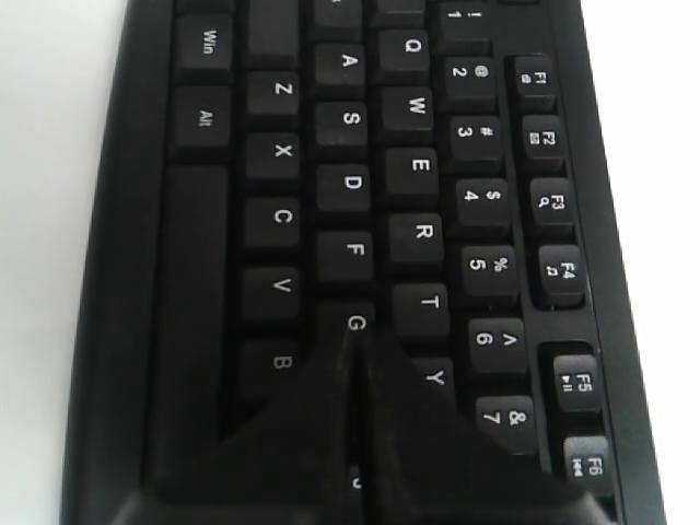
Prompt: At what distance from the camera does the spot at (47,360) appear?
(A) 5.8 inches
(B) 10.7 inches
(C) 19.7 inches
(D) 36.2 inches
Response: A

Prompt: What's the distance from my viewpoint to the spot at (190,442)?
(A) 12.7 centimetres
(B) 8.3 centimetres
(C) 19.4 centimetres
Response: A

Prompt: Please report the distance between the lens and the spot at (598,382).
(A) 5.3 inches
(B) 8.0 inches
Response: A

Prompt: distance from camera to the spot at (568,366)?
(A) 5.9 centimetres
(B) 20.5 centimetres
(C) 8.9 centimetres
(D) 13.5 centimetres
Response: D

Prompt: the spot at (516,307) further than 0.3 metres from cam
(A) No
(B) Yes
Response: A

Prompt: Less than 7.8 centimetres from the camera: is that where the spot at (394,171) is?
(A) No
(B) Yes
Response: A

